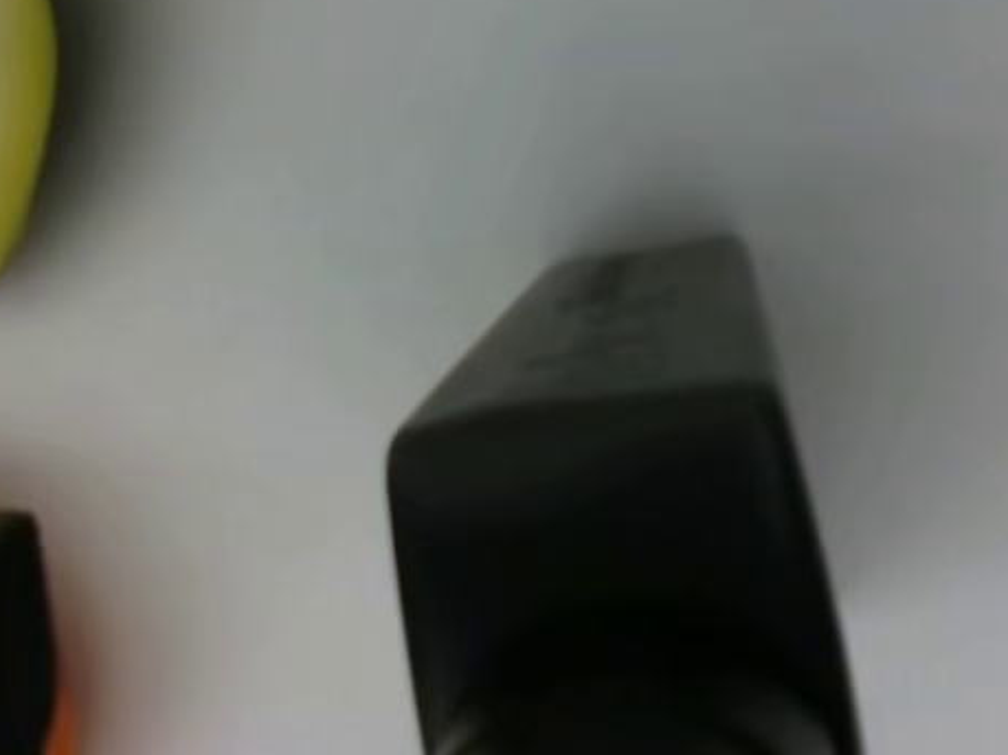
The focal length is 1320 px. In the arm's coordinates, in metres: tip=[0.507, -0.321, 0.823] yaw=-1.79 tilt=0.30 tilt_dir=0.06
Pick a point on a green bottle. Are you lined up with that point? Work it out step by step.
Green bottle: at (607, 494)
Going straight down, the gripper lands at: (588, 581)
Offset right in the picture ≈ 0.002 m
Offset up in the picture ≈ 0.013 m
Picture right, in the arm's axes = (cos(yaw), sin(yaw)) = (cos(-1.79), sin(-1.79)) = (-0.217, -0.976)
Picture up, in the arm's axes = (-sin(yaw), cos(yaw)) = (0.976, -0.217)
Move = offset right × picture right + offset up × picture up = 0.002 × (-0.217, -0.976) + 0.013 × (0.976, -0.217) = (0.012, -0.005) m
Goal = tip + move = (0.507, -0.321) + (0.012, -0.005) = (0.519, -0.326) m
Length of the move = √(0.012² + (-0.005)²) = 0.013 m
Lined up (within 0.02 m)? 0.013 < 0.02, so yes
